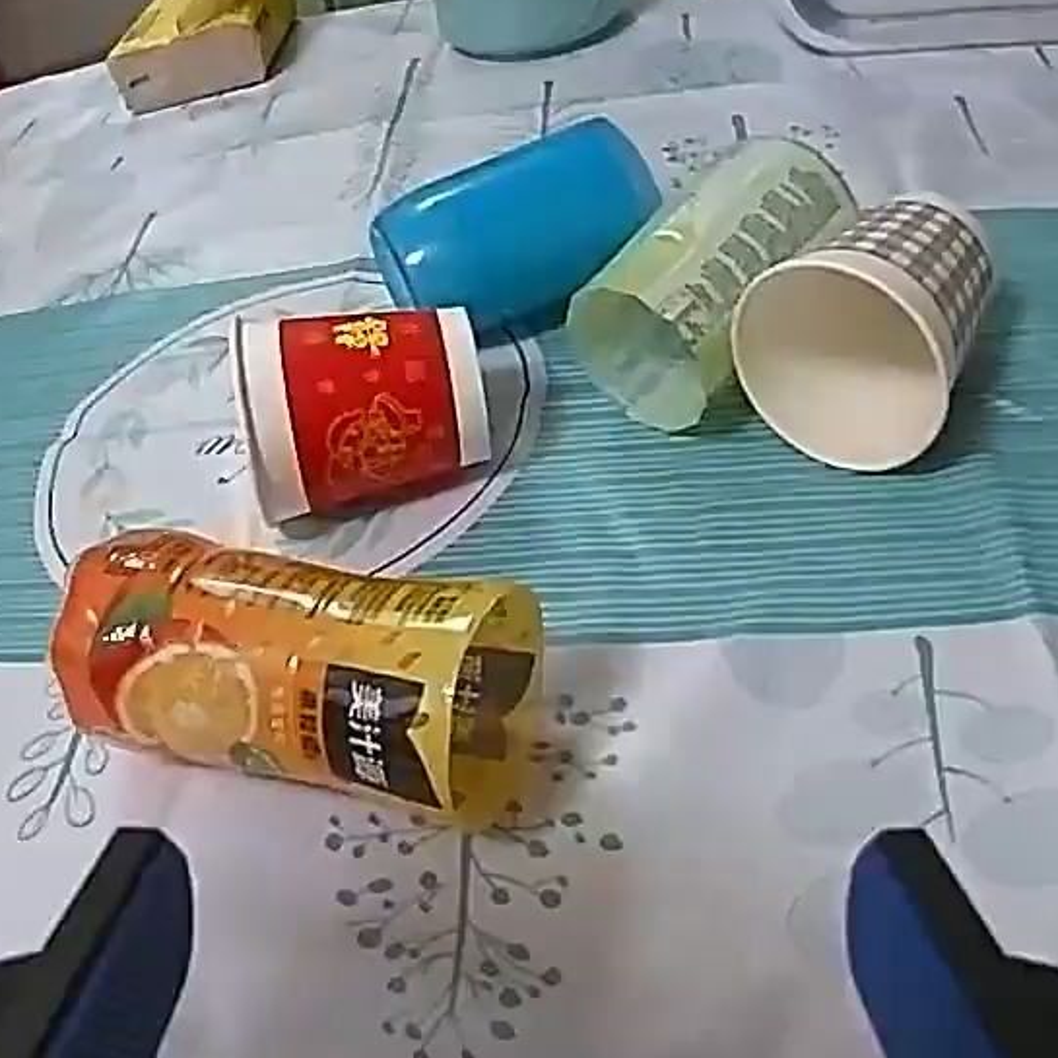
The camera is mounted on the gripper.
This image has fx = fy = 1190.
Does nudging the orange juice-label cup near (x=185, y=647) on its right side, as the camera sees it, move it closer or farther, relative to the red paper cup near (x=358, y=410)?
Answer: farther
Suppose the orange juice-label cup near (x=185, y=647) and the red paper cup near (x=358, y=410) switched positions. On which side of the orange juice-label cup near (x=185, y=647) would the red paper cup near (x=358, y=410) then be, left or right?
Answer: left
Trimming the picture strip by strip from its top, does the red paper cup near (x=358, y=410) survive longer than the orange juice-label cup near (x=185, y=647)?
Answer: no
